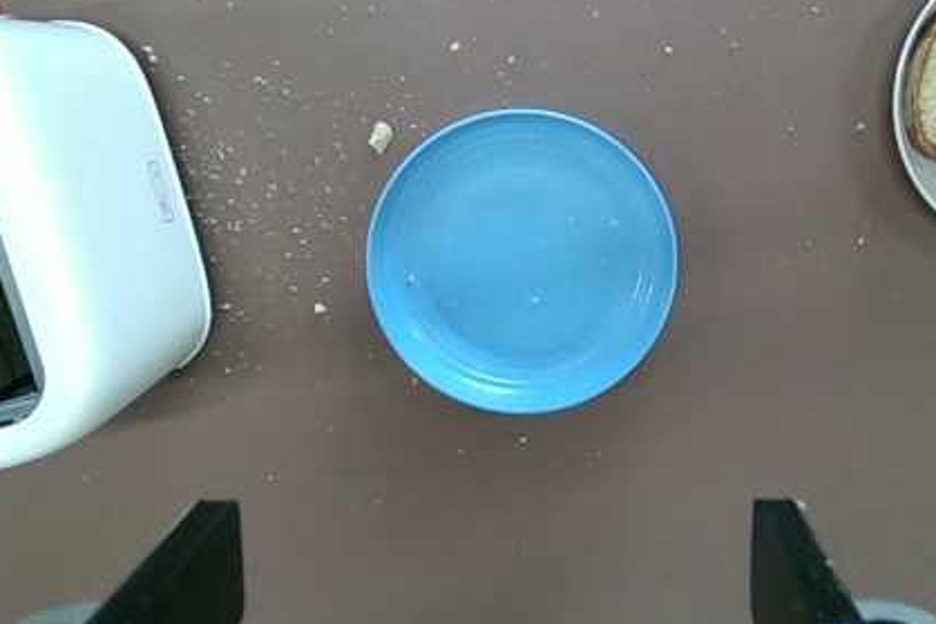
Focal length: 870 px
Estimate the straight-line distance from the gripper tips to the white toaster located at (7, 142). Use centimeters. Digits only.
34.8
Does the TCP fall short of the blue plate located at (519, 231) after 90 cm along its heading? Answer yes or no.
No
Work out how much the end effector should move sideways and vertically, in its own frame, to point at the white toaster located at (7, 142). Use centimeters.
left by 24.4 and up by 6.4
